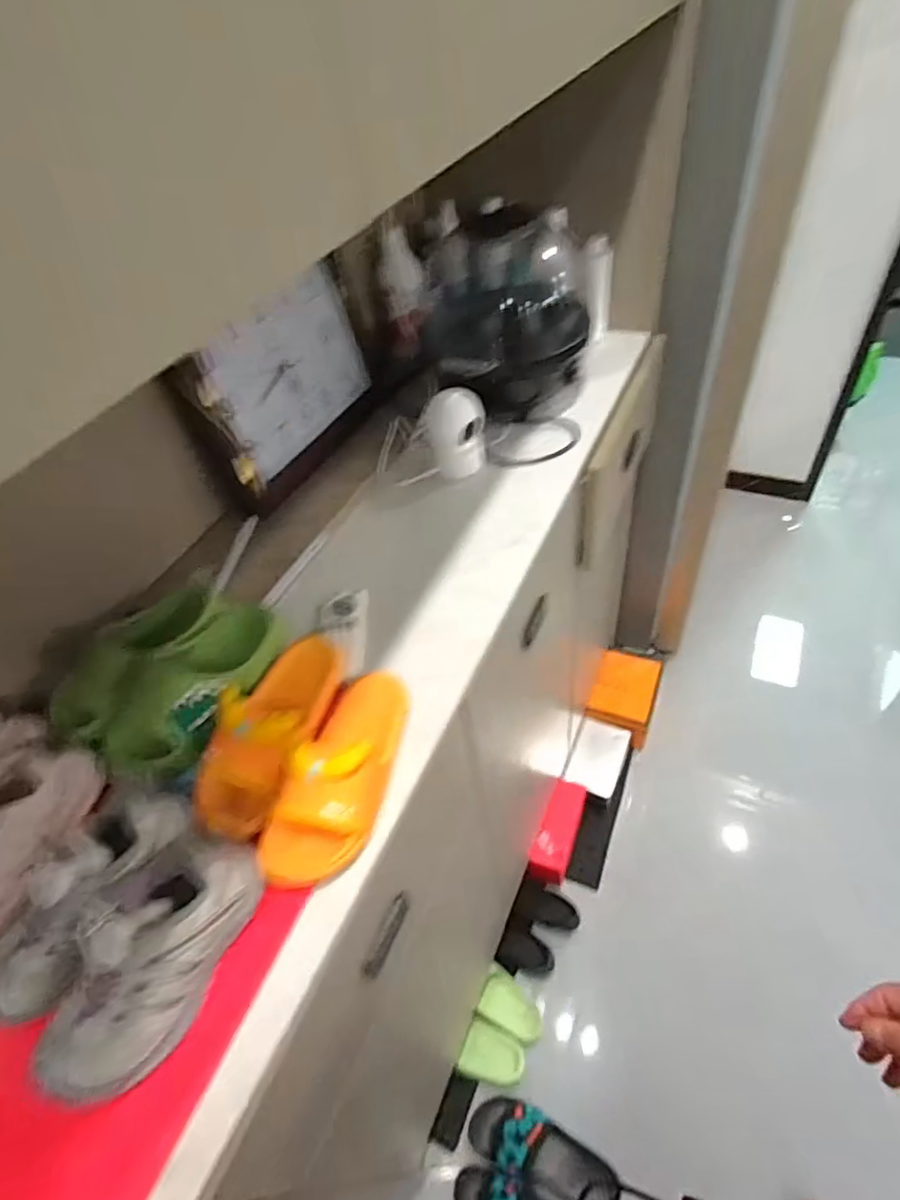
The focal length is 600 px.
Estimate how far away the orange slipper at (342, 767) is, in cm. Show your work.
Edge pixels: (383, 671), (293, 889)
Real size across the view ≈ 20.1 cm
Size in pixels = √((383 - 293)² + (889 - 671)²) = 236 px
Depth = focal length × real size / size in pixels = 600 × 20.1 / 236 = 51.1 cm
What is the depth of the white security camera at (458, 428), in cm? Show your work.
Edge pixels: (450, 388), (463, 480)
Real size across the view ≈ 12.0 cm
Size in pixels = √((463 - 450)² + (480 - 388)²) = 93 px
Depth = focal length × real size / size in pixels = 600 × 12.0 / 93 = 77.4 cm
